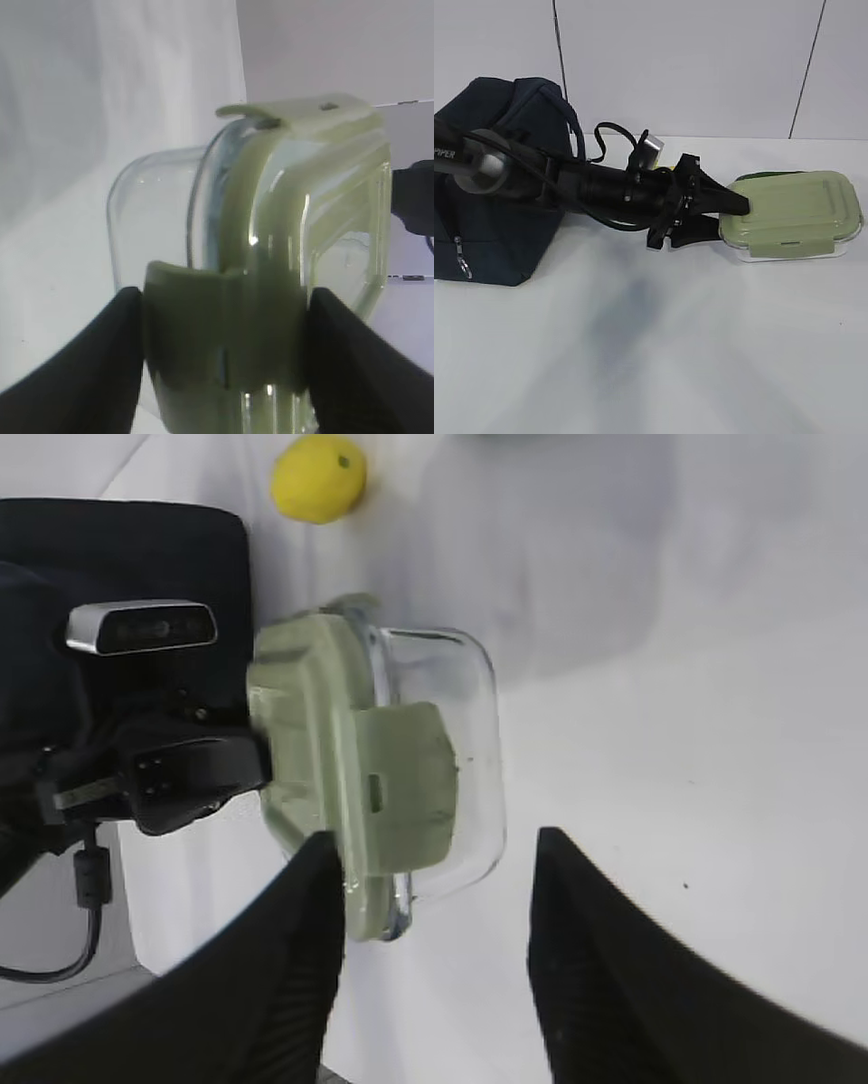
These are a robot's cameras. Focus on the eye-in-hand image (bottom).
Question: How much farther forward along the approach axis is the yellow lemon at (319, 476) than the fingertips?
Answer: About 0.328 m

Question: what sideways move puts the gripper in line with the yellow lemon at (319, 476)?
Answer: Left 0.060 m

